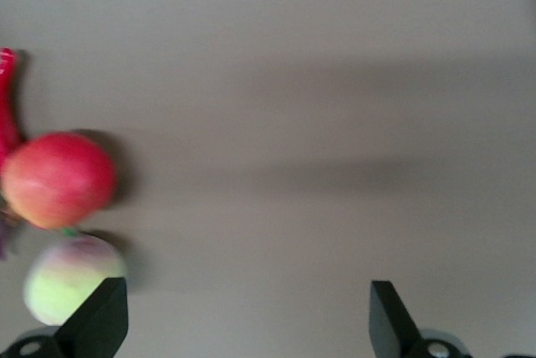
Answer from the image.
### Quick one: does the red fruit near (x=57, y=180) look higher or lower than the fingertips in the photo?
The red fruit near (x=57, y=180) is higher in the photo.

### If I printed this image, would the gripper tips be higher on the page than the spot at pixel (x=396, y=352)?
Yes.

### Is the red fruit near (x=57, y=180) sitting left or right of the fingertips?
Should be left.

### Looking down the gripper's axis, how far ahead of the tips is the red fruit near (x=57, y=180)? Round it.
That'd be 6 in.

